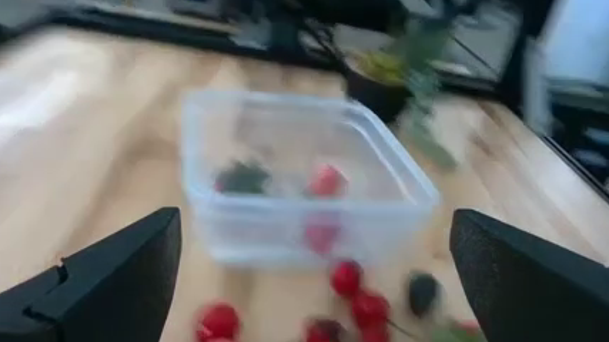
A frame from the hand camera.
- end effector aim correction toward the strawberry at [347, 271] (metres): 0.036 to the right / 0.126 down
